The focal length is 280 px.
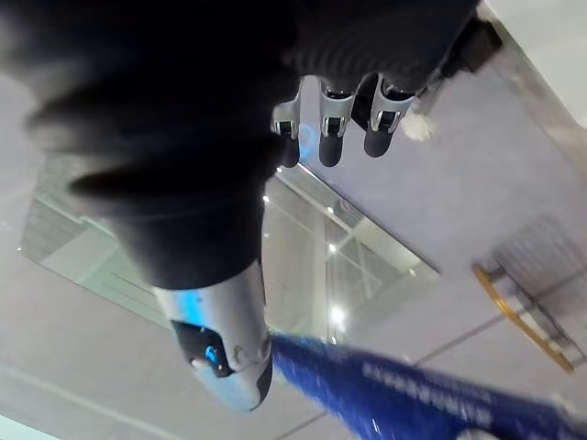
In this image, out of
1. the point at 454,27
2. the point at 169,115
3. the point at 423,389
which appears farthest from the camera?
the point at 423,389

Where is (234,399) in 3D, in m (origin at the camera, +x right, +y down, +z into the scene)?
(-0.016, 0.052, 0.085)

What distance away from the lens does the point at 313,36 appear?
53 mm

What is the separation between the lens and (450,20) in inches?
2.67

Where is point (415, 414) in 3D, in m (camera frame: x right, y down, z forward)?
(0.047, 0.068, 0.101)

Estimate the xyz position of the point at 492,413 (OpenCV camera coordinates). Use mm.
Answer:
(70, 62, 92)

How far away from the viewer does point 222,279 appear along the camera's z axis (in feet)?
0.201

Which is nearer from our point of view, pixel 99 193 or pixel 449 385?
pixel 99 193

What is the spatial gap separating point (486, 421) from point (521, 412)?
0.036ft

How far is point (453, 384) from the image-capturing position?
105 mm

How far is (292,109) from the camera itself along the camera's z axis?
14.1cm

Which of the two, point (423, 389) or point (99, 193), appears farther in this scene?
point (423, 389)

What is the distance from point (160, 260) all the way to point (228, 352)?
3.3 cm

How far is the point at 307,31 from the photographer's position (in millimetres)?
51

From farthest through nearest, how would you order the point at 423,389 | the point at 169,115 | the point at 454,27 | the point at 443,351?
the point at 443,351 > the point at 423,389 > the point at 454,27 > the point at 169,115

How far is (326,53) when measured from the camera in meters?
0.061

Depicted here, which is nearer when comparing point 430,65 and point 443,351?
point 430,65

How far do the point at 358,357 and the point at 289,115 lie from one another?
0.122 m

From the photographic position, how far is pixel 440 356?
2.534ft

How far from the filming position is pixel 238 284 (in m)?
0.066

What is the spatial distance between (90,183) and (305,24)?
0.047 m

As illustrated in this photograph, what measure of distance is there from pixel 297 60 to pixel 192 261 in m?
0.045

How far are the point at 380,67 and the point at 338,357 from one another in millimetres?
118
